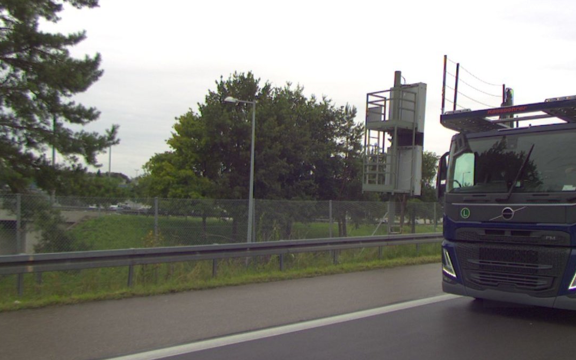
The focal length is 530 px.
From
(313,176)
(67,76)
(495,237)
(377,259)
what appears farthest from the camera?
(313,176)

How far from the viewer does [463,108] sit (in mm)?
8261

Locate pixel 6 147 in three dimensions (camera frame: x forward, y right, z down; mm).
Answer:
(14685, -7691, -852)

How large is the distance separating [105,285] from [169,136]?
2968cm

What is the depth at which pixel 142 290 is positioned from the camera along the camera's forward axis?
31.2 feet

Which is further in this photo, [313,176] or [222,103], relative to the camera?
[313,176]

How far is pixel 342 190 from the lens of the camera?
4809 centimetres

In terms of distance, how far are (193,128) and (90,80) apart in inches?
933

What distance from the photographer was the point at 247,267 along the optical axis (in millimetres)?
12741

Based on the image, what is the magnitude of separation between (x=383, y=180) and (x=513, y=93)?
331 inches

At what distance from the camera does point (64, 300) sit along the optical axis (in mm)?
8612

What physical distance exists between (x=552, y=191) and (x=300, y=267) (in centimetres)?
735

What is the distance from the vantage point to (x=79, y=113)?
15.1 meters

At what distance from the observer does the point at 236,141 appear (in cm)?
3701

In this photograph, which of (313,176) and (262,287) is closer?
(262,287)

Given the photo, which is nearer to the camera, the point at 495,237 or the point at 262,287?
the point at 495,237

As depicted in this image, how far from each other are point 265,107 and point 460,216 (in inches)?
1248

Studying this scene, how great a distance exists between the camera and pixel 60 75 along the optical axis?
1309 centimetres

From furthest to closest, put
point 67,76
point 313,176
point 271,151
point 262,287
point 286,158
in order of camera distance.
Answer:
point 313,176
point 286,158
point 271,151
point 67,76
point 262,287

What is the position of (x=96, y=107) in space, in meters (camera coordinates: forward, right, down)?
(15.40, -5.47, -1.99)

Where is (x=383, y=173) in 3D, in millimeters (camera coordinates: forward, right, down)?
(18727, 3368, -216)

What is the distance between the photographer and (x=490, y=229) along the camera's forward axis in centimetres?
799

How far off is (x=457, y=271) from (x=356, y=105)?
40.5m
